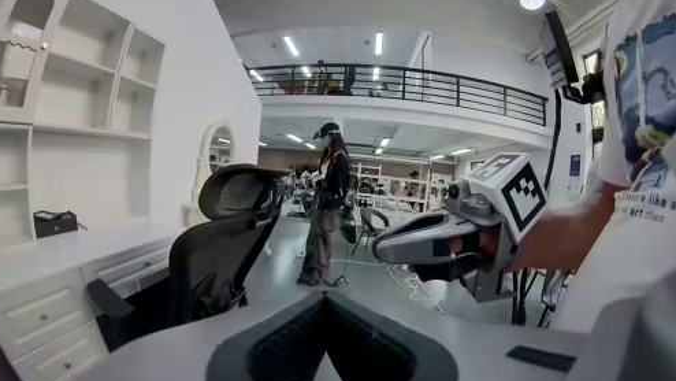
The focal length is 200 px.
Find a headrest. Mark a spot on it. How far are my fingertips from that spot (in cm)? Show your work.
Where the fingertips would meet: at (339, 283), depth: about 11.0 cm
Headrest: at (238, 189), depth: about 52.8 cm
Ahead = object depth - fingertip depth = 52.8 - 11.0 = 41.8 cm
Right of the fingertips: about -23.9 cm
Down from the fingertips: about -5.1 cm
Total distance = sqrt(ahead^2 + right^2 + down^2) = sqrt(41.8^2 + (-23.9)^2 + (-5.1)^2) = 48.4 cm
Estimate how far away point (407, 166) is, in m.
6.331
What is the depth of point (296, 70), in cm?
489.4
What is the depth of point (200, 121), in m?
1.695
